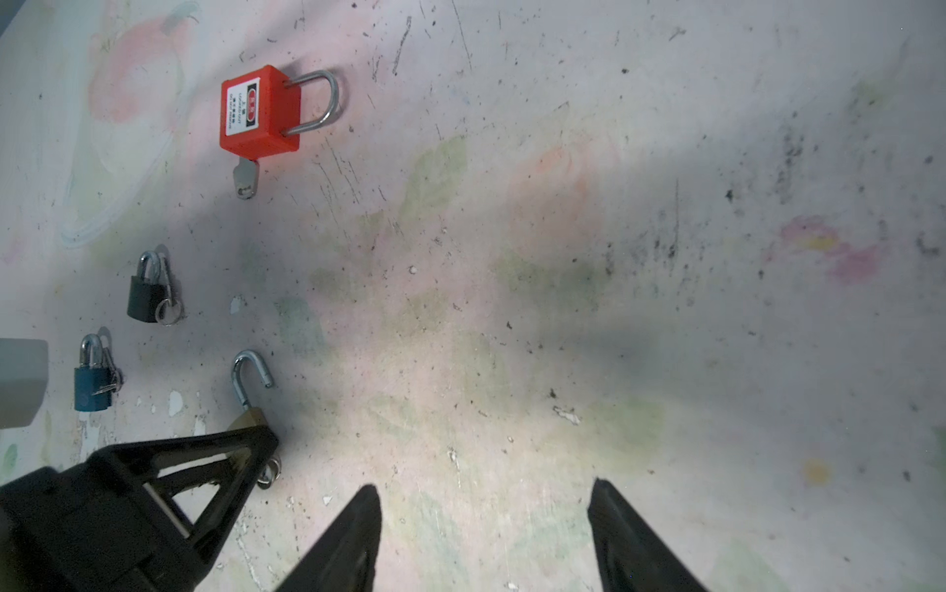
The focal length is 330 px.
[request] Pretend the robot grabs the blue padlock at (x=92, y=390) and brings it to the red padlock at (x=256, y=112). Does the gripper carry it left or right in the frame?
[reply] Right.
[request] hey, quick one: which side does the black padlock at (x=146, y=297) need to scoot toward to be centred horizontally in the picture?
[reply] Right.
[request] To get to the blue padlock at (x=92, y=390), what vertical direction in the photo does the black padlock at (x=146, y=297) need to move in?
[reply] Down.
